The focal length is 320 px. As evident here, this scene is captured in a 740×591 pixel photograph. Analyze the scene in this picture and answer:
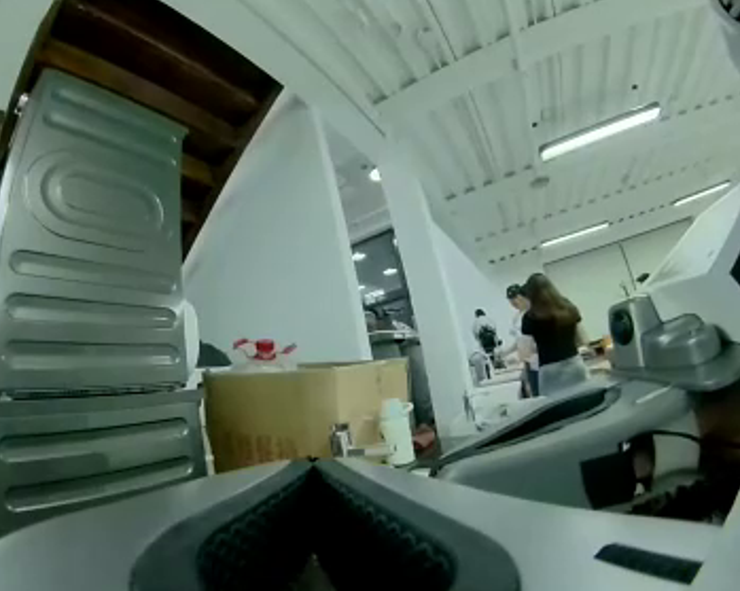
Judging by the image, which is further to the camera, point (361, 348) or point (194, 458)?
point (361, 348)

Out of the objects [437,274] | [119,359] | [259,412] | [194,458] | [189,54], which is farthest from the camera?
[437,274]

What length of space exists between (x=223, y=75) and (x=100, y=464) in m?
1.821

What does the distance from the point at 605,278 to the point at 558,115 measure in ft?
9.996

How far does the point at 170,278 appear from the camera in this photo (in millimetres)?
723

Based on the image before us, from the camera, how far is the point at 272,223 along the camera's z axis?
5.639ft

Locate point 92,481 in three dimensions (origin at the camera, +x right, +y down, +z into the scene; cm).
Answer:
(-52.8, 36.8, 41.8)

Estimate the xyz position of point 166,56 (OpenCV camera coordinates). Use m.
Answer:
(-0.898, -1.165, 1.127)

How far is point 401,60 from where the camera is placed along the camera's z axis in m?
1.812

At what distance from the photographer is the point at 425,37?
65.66 inches

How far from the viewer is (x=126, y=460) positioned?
495mm

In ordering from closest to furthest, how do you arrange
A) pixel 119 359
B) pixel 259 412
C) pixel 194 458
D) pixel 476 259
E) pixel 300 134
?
pixel 119 359 → pixel 194 458 → pixel 259 412 → pixel 300 134 → pixel 476 259

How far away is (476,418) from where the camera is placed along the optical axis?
1598 mm

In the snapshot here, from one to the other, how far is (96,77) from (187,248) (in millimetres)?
1155

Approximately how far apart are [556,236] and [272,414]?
476.3cm

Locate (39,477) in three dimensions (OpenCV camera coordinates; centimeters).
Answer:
(-58.0, 33.0, 33.3)

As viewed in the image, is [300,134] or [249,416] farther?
[300,134]

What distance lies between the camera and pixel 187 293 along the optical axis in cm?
203.2

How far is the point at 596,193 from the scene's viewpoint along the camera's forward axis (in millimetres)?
4094

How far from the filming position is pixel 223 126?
63.86 inches

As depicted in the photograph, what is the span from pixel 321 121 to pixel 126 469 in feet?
6.241

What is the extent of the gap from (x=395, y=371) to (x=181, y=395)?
71.3cm

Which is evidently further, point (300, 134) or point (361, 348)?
point (300, 134)
